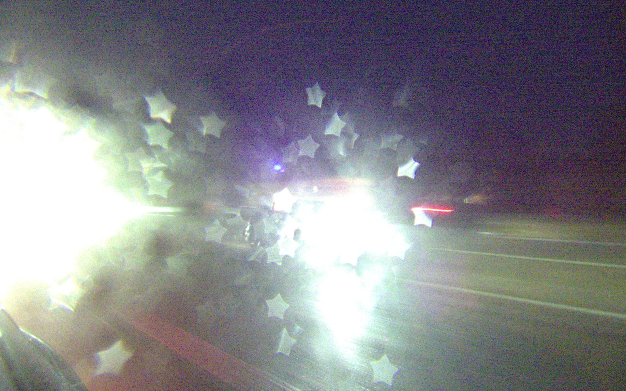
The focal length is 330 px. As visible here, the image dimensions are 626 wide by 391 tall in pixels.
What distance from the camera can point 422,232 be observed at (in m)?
12.8

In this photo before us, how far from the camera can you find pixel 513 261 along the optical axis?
732cm

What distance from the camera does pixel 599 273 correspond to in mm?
6038

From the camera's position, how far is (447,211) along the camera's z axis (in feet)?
53.7

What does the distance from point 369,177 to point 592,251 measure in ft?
72.8

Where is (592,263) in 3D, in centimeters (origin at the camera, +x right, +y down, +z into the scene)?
(601, 141, 688)

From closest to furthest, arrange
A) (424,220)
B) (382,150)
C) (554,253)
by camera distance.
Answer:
(554,253), (424,220), (382,150)

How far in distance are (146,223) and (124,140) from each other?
20.1m

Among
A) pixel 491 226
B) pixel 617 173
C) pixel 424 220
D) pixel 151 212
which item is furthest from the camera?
pixel 617 173

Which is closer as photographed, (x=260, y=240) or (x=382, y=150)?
(x=260, y=240)

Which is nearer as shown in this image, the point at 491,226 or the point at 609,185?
the point at 491,226

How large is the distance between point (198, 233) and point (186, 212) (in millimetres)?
14682

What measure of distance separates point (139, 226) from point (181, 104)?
67.1 ft

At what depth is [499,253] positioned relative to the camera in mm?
8159

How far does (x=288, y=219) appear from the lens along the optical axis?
366 inches

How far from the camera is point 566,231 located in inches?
429

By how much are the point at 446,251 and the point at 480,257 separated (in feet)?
3.31

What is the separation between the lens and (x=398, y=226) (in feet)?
48.7

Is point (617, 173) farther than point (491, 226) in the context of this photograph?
Yes

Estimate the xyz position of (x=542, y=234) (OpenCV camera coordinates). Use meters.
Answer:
(8.12, 1.34, 11.27)

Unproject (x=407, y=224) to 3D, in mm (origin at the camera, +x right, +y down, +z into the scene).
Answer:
(4448, 1327, 14603)

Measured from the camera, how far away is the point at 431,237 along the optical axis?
11.5 metres

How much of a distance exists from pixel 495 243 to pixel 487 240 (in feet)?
2.48
